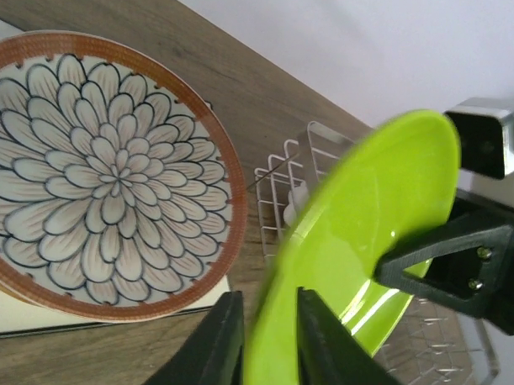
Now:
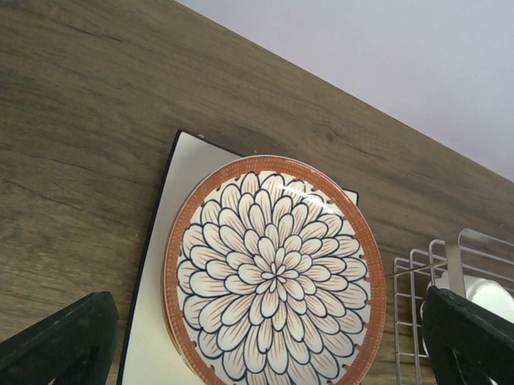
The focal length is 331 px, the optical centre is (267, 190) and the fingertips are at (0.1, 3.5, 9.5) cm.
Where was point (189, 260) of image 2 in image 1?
out of view
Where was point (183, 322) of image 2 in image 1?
out of view
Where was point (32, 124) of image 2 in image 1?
out of view
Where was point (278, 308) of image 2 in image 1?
[124, 213]
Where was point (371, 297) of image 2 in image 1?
[232, 197]
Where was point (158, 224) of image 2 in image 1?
out of view
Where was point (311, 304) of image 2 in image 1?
[167, 210]
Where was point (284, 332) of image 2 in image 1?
[136, 239]
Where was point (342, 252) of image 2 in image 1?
[198, 156]
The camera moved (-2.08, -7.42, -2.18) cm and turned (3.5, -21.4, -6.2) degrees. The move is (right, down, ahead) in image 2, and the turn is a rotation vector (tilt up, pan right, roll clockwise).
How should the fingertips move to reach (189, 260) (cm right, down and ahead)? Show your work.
Same point in image 1: out of view, so can't triangulate
Depth by eye ≈ 24.6 cm
Right of the camera = (x - centre x) × depth / focal length = (189 - 267) × 24.6 / 331 = -5.8 cm
Down from the camera = (y - centre y) × depth / focal length = (260 - 190) × 24.6 / 331 = 5.2 cm
From the fingertips = (right, down, depth) - fingertips = (-5.8, 5.2, 24.6) - (0.1, 3.5, 9.5) = (-5.9, 1.7, 15.1) cm
If I closed now, would that point be between the fingertips? no
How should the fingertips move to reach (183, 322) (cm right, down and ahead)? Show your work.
Same point in image 1: out of view, so can't triangulate
Depth by eye ≈ 22.1 cm
Right of the camera = (x - centre x) × depth / focal length = (183 - 267) × 22.1 / 331 = -5.6 cm
Down from the camera = (y - centre y) × depth / focal length = (322 - 190) × 22.1 / 331 = 8.8 cm
From the fingertips = (right, down, depth) - fingertips = (-5.6, 8.8, 22.1) - (0.1, 3.5, 9.5) = (-5.7, 5.3, 12.6) cm
If I closed now, would that point be between the fingertips? no
